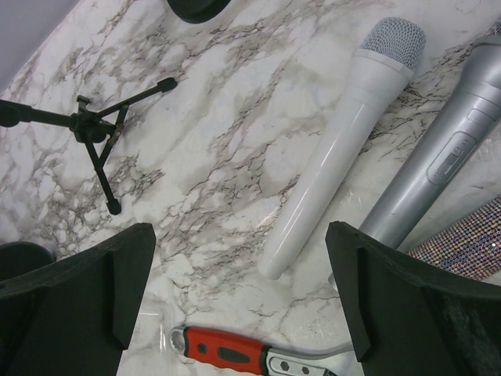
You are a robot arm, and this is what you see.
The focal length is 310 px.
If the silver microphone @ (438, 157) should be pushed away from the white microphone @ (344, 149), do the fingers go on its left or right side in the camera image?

Left.

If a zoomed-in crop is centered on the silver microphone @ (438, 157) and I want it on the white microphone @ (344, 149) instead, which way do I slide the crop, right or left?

Left.

